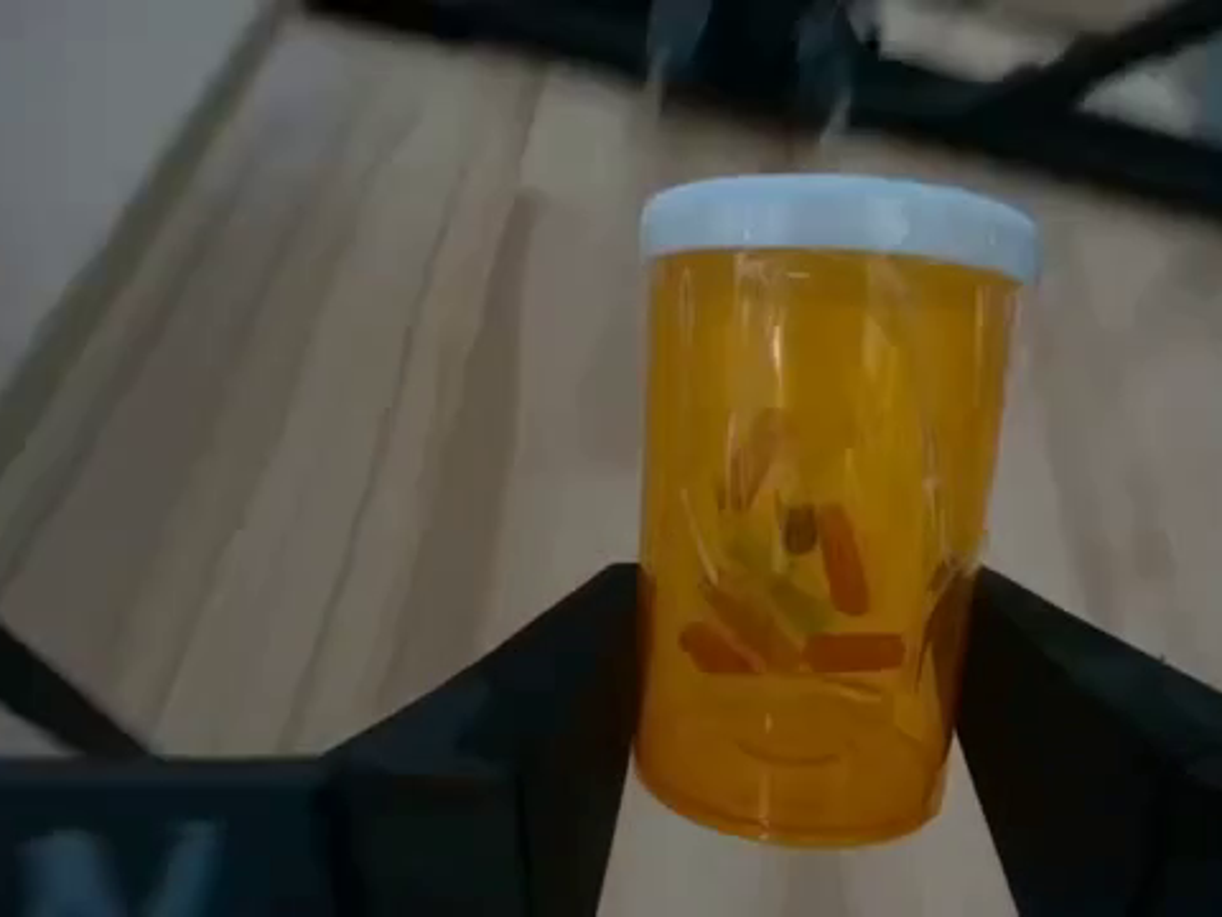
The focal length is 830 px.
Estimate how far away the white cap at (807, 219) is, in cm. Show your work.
Actual size ≈ 4.2 cm
Edge pixels: (648, 208), (1037, 237)
Size in pixels = sqrt((1037 - 648)^2 + (237 - 208)^2) = 390 px
Distance from the camera = focal length * actual size / size in pixels = 830 * 4.2 / 390 = 8.9 cm
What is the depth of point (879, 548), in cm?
8.4
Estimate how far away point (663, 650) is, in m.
0.09
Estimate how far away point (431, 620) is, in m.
0.28
